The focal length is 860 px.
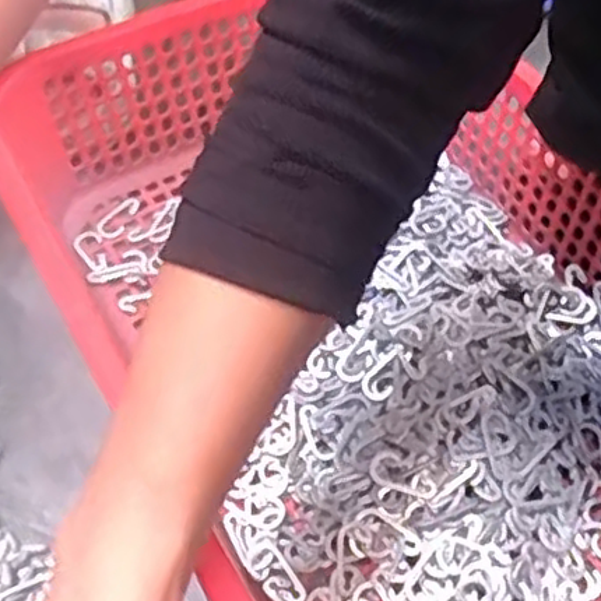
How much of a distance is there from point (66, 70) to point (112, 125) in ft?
0.17

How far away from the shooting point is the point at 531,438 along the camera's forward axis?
0.45 metres

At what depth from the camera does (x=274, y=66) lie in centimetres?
27.1

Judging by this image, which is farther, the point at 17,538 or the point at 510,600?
the point at 17,538

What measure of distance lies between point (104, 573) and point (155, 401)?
0.186 ft

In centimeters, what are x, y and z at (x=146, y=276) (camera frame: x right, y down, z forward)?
(-9.6, -1.5, 55.2)

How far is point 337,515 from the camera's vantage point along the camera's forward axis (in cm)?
43.3

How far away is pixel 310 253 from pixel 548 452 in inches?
9.00

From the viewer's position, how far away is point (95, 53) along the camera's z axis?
0.55 m

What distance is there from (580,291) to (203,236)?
0.977 ft

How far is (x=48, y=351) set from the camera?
1.691ft

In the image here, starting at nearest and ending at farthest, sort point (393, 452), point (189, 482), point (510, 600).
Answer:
1. point (189, 482)
2. point (510, 600)
3. point (393, 452)

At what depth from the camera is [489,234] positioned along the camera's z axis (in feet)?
1.83

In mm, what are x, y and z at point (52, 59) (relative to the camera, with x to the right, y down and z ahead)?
(-148, -145, 538)

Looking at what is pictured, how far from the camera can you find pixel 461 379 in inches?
18.24

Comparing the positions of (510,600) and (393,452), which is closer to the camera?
(510,600)

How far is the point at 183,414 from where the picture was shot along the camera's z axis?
0.28m

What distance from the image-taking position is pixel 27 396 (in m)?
0.50

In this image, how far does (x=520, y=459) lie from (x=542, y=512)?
2.9cm

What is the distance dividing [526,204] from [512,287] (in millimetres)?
62

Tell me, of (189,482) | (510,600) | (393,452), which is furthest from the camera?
(393,452)

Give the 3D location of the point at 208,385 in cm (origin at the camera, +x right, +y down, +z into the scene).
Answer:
(-2.8, 2.7, 27.5)
